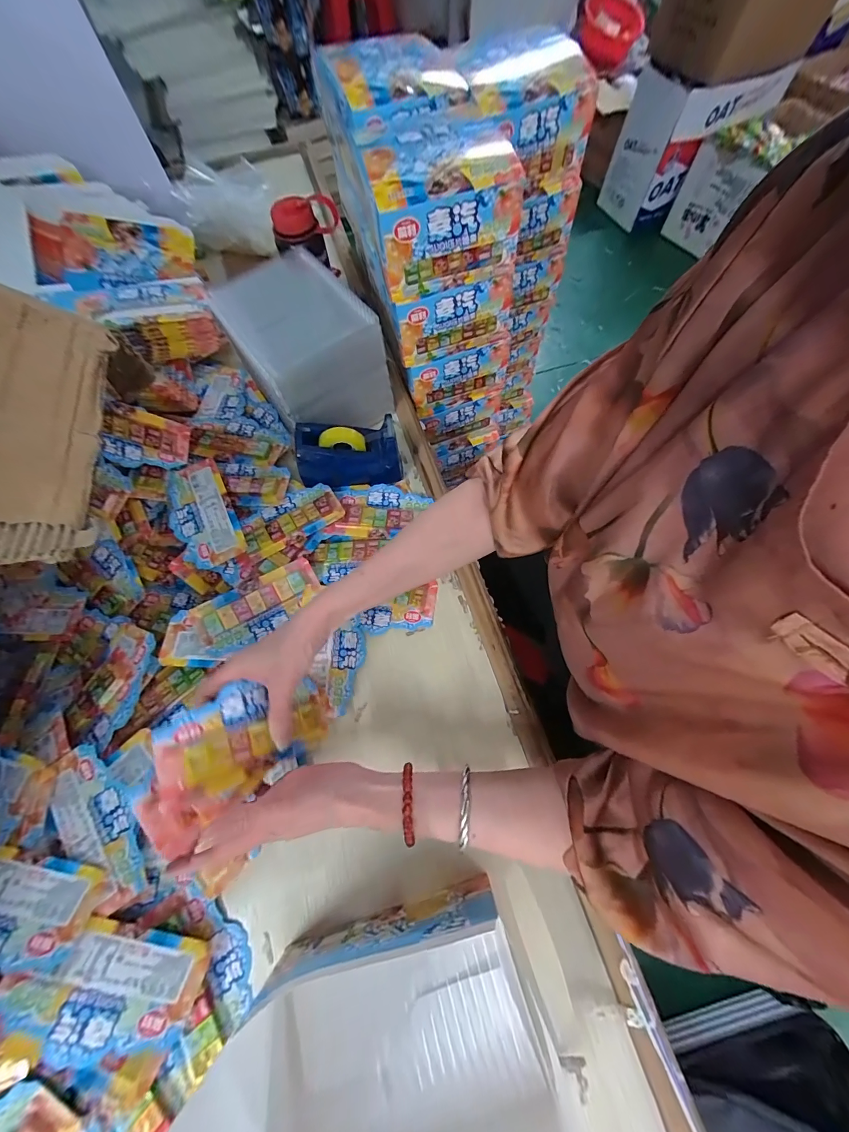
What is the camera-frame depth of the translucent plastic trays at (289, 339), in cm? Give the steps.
Edge pixels: (264, 262), (369, 428)
Physical size across the view ≈ 26.6 cm
Apparent size = sqrt((369 - 264)^2 + (428 - 262)^2) = 196 px
Focal length ≈ 370 px
Distance = focal length * physical size / apparent size = 370 * 26.6 / 196 = 50.2 cm
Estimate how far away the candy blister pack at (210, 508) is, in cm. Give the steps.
Edge pixels: (181, 469), (220, 565)
Physical size across the view ≈ 13.3 cm
Apparent size = sqrt((220 - 181)^2 + (565 - 469)^2) = 104 px
Distance = focal length * physical size / apparent size = 370 * 13.3 / 104 = 47.3 cm
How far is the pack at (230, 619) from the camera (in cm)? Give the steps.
Edge pixels: (159, 657), (319, 584)
Physical size across the view ≈ 20.6 cm
Apparent size = sqrt((319 - 159)^2 + (657 - 584)^2) = 176 px
Distance = focal length * physical size / apparent size = 370 * 20.6 / 176 = 43.3 cm
